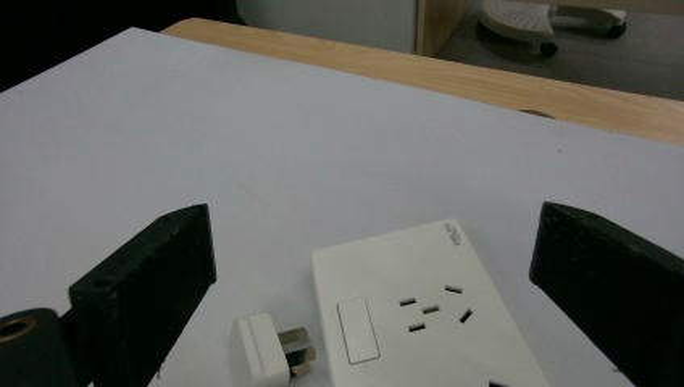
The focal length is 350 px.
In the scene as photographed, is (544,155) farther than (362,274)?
Yes

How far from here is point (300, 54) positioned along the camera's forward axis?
445 mm

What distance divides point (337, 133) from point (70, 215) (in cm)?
21.7

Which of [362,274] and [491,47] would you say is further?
[491,47]

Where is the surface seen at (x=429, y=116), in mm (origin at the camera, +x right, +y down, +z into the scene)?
(77, -66, 303)

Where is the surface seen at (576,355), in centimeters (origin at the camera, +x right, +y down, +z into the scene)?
(11.3, 7.8, 16.7)

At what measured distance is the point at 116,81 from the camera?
1.328 ft

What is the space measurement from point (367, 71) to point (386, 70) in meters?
0.022

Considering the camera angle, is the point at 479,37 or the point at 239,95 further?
the point at 479,37

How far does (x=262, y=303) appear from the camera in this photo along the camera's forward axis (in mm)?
201

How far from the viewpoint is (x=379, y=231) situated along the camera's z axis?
0.227 metres

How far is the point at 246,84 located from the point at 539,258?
0.344 meters

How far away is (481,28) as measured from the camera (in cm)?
173.4

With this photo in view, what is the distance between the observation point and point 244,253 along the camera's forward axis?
22.6 cm

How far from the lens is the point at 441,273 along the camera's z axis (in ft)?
0.578

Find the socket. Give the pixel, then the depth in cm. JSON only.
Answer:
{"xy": [420, 315], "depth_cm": 16.3}

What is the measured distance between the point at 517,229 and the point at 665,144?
0.145 meters

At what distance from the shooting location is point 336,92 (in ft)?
1.124
